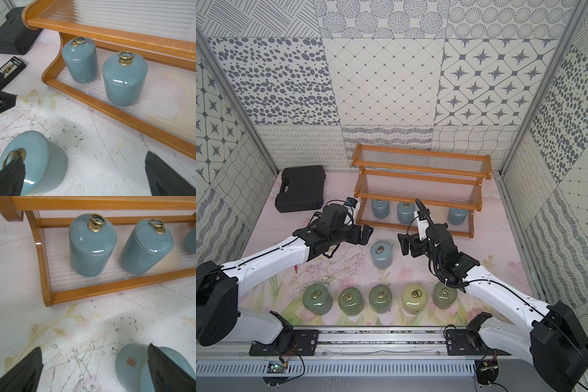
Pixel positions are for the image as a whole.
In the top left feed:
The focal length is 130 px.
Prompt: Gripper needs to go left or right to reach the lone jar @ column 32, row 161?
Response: left

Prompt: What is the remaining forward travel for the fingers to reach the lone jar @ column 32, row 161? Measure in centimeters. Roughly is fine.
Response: 5

